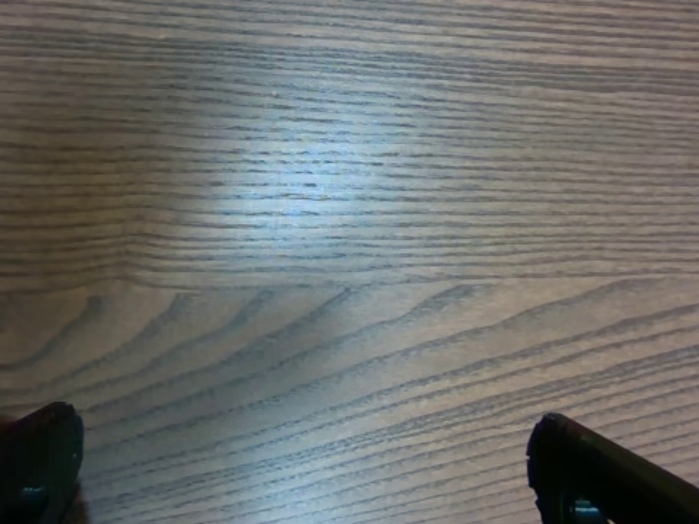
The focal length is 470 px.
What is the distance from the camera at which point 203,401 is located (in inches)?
7.03

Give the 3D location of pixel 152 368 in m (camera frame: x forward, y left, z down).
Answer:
(0.171, 0.074, 0.040)

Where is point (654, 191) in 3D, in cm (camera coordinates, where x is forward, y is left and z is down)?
(22.4, -13.6, -3.2)

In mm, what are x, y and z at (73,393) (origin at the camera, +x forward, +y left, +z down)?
(165, 101, 48)

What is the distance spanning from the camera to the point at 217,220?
171 mm

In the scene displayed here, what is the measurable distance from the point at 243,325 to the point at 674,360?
0.208m

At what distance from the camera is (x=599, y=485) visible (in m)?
0.078

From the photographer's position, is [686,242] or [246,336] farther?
[686,242]

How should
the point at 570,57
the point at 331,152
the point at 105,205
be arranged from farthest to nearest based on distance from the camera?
1. the point at 570,57
2. the point at 331,152
3. the point at 105,205

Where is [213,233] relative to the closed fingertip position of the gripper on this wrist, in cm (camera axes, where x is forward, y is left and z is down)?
(7.7, 4.1, -4.4)

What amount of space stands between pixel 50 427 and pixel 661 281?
0.822ft

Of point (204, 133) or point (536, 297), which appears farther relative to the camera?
point (536, 297)

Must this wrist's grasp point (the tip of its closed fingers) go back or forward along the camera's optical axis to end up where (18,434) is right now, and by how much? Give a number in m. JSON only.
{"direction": "back", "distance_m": 0.023}

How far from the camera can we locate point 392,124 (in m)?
0.185

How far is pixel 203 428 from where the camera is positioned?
7.09 inches

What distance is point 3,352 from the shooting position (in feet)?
0.512

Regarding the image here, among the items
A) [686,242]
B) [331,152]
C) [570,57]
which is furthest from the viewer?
[686,242]

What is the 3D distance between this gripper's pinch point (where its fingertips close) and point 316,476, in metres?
0.116

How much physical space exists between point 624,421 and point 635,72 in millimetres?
160

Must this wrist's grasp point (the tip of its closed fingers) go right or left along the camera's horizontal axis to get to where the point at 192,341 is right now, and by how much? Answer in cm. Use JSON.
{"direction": "left", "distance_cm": 5.0}

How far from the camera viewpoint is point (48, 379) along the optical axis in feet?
0.530

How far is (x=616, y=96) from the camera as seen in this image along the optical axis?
0.693 ft

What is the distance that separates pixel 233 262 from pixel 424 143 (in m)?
0.088

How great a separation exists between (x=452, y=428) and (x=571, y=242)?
0.097 metres

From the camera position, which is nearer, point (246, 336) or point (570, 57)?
point (246, 336)

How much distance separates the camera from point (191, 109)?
6.44 inches

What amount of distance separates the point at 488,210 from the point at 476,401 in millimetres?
83
